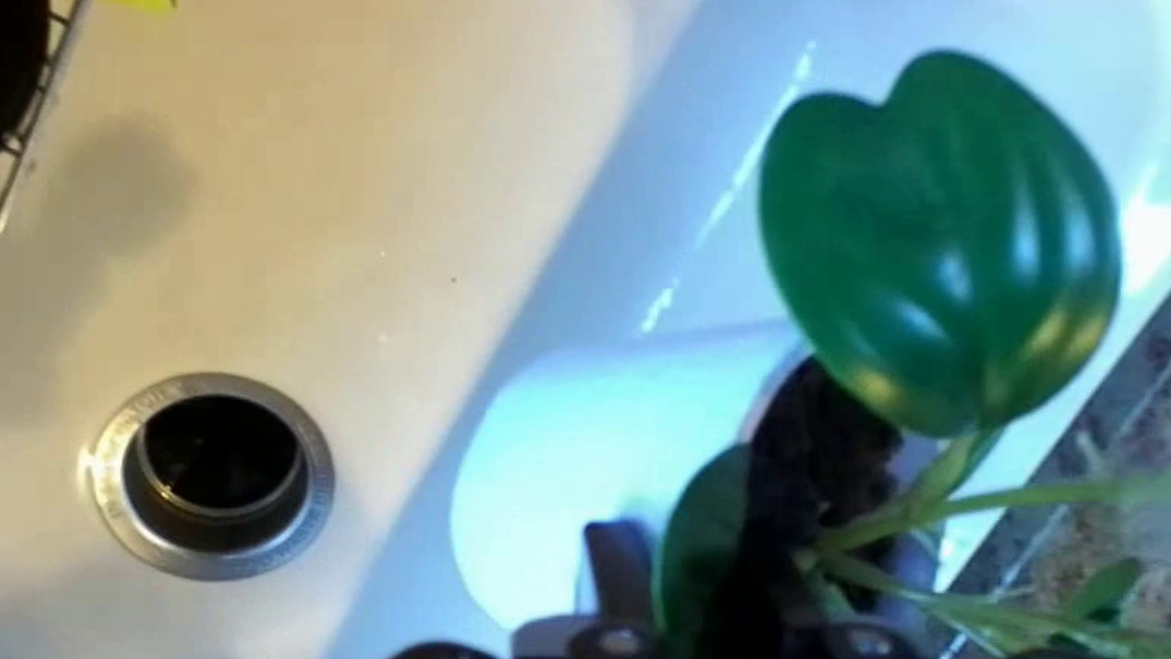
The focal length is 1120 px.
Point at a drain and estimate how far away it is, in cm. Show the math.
Position in the image: (208, 461)
Edge pixels: (90, 476), (331, 476)
Size in pixels = 331 - 90 = 241 px
True size ≈ 11.4 cm
Distance = focal length · true size / size in pixels = 1120 · 11.4 / 241 = 53.0 cm
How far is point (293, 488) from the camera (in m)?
0.556
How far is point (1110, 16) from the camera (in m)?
0.329
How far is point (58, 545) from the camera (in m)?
0.544
